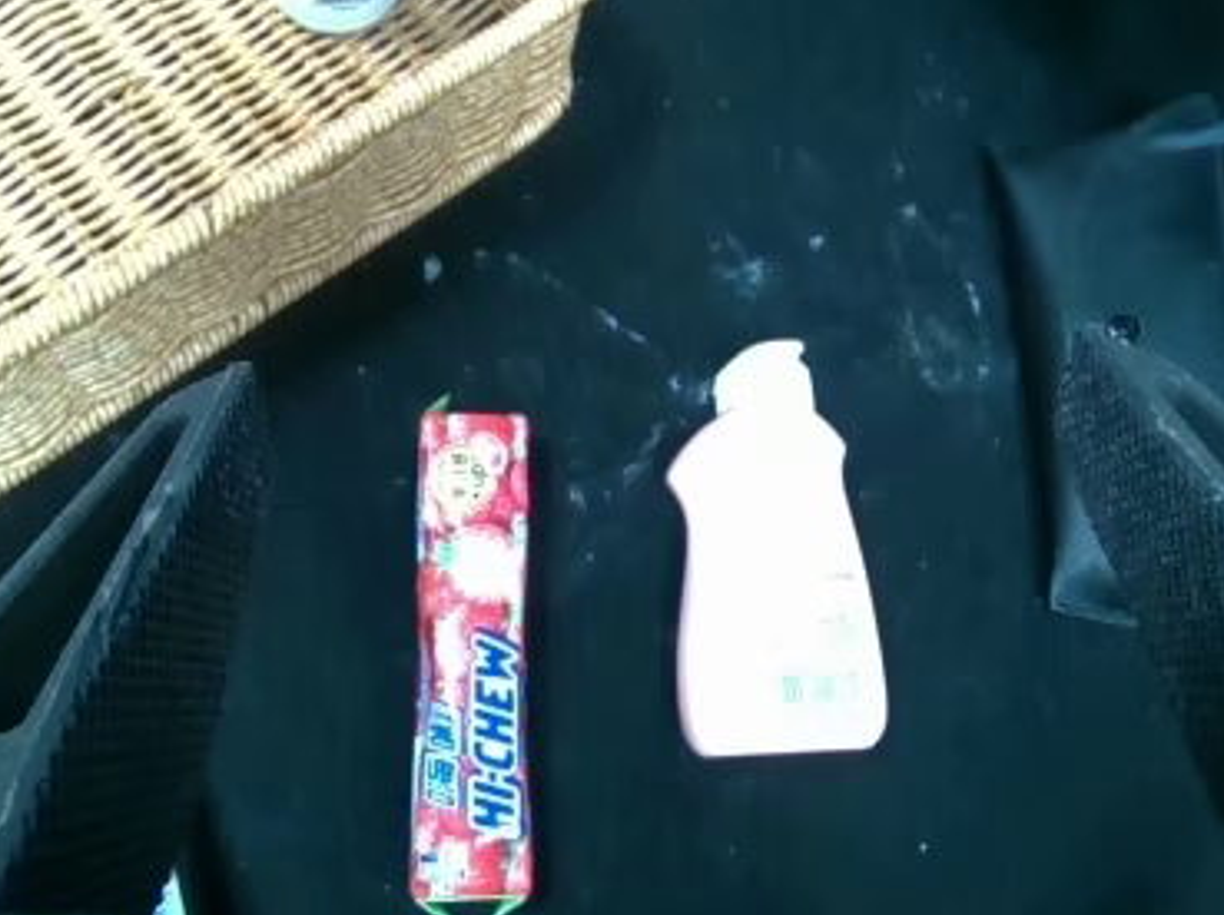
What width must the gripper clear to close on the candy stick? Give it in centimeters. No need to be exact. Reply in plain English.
3 cm wide.

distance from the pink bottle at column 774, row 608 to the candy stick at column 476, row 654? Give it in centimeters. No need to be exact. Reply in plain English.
Estimated: 8 cm.

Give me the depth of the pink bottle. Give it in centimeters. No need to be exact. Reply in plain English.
28 cm.

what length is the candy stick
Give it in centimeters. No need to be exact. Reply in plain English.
13 cm end to end.

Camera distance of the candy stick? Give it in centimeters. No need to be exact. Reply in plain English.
Depth: 28 cm.

